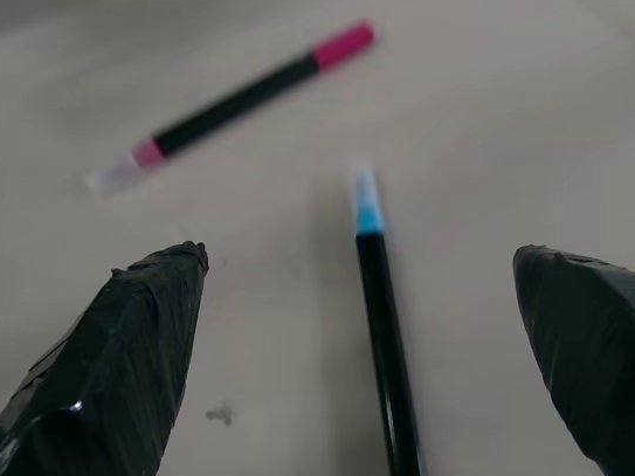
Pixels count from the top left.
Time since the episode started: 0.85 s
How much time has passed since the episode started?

0.85 s have passed since the episode started.

For this image, determine the depth of the spot at pixel x=104, y=347. Measure in centimetres.

6.2 cm

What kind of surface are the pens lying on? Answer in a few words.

A plain, light grey surface

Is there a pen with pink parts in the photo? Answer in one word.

Yes

closer one? the spot at pixel x=128, y=405 / the spot at pixel x=418, y=390

the spot at pixel x=128, y=405

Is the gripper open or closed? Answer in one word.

Open

